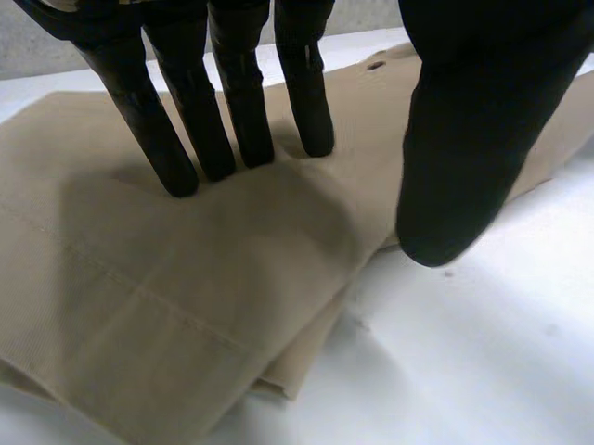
Any idea how far the surface at 47,86 is from the surface at 31,77?
A: 22 millimetres
B: 13 millimetres
C: 65 millimetres
D: 38 millimetres
C
Estimate the distance between the camera and the surface at 544,292.
A: 252 millimetres
B: 125 millimetres
A
Depth ordering question: the surface at 47,86 in front of the surface at 558,360 relative to the camera?
A: Yes
B: No
B
What's the distance to the surface at 396,24 from the camera position?
A: 416 millimetres
B: 896 millimetres
B
I'd like the distance from the camera to the surface at 476,362.
A: 214 millimetres
B: 141 millimetres
A
So is the surface at 31,77 further from the camera than 200 millimetres, would you say?
A: No
B: Yes
B
Between the surface at 544,363 and the surface at 476,362, what's the distance?
A: 27 millimetres
B: 102 millimetres
C: 65 millimetres
D: 42 millimetres
D
If I drew a straight line from the surface at 396,24 to the surface at 558,360, how long would it be?
A: 4121 millimetres
B: 419 millimetres
C: 898 millimetres
D: 1923 millimetres
C
